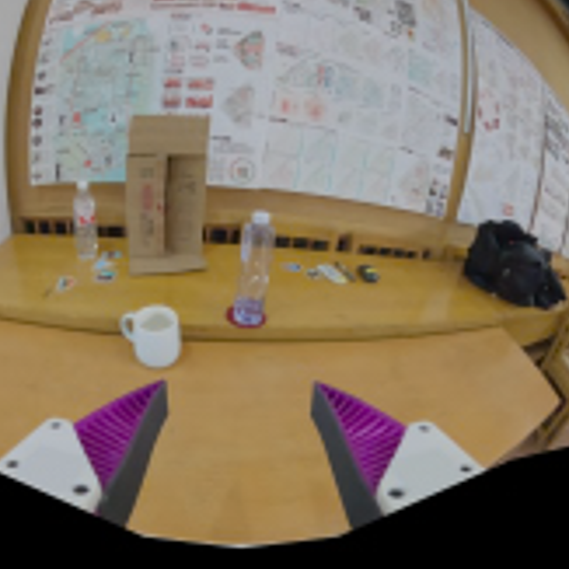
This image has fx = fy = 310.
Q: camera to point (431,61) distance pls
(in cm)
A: 85.3
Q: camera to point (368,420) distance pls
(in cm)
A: 11.7
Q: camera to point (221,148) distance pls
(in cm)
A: 88.8
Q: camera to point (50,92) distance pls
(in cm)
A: 62.9
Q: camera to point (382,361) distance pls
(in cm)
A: 68.8
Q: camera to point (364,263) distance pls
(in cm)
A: 108.3
